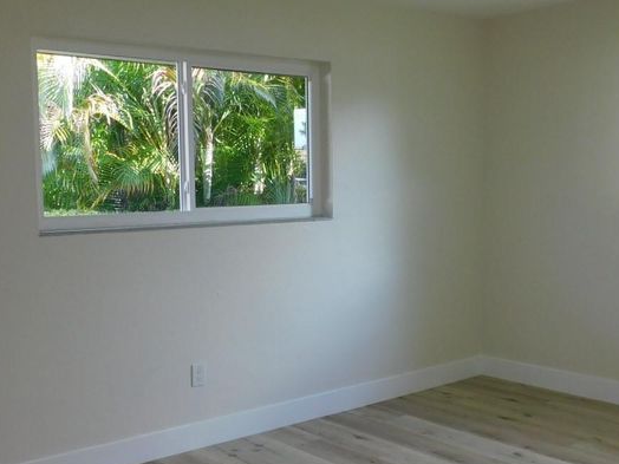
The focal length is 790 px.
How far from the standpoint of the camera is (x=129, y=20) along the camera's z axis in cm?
367

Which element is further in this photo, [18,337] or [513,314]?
[513,314]

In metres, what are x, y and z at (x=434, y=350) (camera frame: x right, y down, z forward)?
(0.81, 0.77, 5.12)

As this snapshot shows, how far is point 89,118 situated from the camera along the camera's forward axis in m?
3.67

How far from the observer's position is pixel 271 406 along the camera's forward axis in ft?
14.0

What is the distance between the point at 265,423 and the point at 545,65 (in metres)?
2.76

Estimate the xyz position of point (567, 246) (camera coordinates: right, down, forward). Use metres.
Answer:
(1.59, 0.09, 4.86)

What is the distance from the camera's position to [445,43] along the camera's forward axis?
504cm

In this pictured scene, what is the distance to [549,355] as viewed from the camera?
5003mm

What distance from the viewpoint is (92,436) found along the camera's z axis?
364 centimetres

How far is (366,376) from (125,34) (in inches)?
94.0

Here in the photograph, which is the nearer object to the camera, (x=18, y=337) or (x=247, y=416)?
(x=18, y=337)

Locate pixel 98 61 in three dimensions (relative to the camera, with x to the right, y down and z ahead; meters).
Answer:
(-0.97, -0.78, 3.69)

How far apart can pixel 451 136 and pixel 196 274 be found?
2076 millimetres

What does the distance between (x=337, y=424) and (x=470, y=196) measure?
6.08 ft

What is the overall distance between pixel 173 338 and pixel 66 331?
54 cm

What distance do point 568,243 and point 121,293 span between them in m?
2.74

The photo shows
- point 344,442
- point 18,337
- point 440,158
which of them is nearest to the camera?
point 18,337

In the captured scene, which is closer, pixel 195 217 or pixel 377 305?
pixel 195 217

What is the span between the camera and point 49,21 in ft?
11.3

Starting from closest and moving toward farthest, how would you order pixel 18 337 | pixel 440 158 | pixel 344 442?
pixel 18 337 → pixel 344 442 → pixel 440 158

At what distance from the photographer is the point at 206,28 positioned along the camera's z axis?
392 cm

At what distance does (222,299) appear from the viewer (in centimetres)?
404
